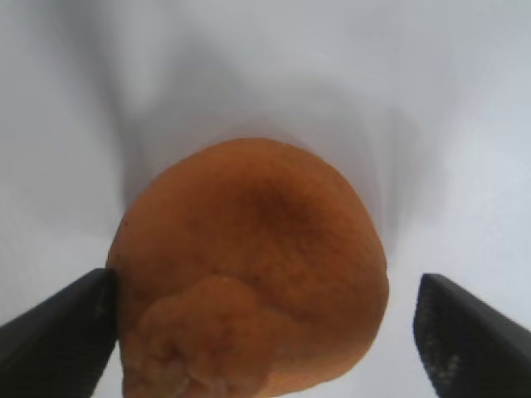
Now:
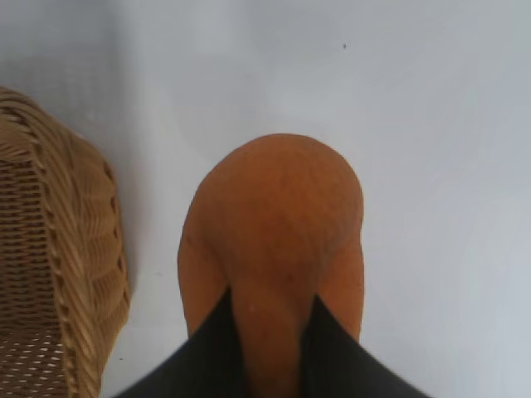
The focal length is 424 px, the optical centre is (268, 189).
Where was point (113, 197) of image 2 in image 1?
out of view
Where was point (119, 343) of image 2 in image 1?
out of view
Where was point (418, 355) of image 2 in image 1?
out of view
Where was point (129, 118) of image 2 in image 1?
out of view
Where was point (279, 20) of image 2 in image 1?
out of view
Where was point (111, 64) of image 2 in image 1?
out of view
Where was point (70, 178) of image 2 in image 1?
out of view
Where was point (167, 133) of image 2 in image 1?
out of view
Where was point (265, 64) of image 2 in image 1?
out of view
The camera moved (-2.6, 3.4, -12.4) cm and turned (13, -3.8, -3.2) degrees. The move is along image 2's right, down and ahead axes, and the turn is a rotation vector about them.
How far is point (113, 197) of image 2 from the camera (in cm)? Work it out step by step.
In image 1: out of view, so can't triangulate
Depth by eye ~ 28.2 cm
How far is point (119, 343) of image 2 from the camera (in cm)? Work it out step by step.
In image 1: out of view, so can't triangulate
Depth by eye ~ 30.7 cm
